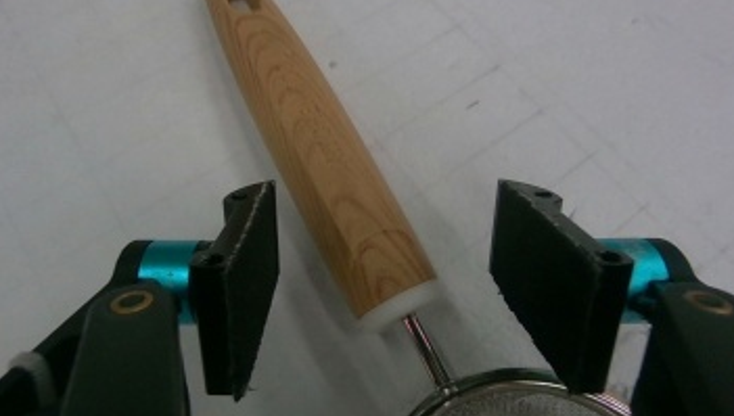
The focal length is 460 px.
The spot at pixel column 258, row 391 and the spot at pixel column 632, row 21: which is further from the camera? the spot at pixel column 632, row 21
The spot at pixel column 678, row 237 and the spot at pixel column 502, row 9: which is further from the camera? the spot at pixel column 502, row 9
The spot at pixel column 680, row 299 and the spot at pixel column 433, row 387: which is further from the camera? the spot at pixel column 433, row 387
